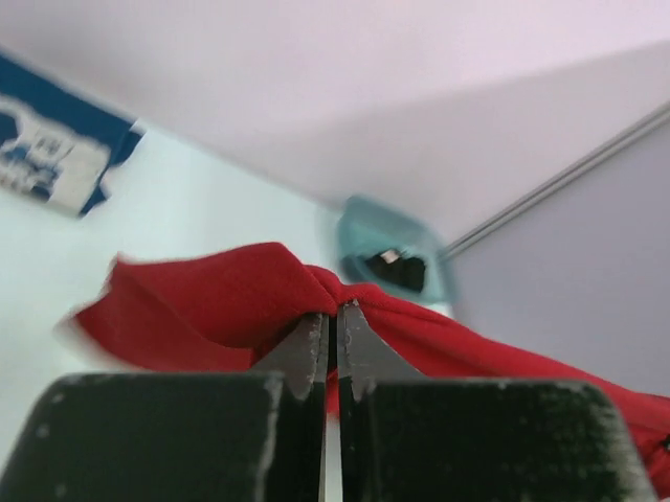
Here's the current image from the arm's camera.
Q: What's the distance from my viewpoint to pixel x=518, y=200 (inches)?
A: ~43.2 in.
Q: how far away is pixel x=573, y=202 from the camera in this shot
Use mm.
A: ~1004 mm.
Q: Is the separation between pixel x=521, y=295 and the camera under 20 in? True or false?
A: False.
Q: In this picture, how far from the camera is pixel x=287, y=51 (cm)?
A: ~70.8 cm.
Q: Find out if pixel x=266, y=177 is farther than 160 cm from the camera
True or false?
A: False.
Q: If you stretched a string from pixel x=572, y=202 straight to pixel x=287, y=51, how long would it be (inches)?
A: ~30.2 in.
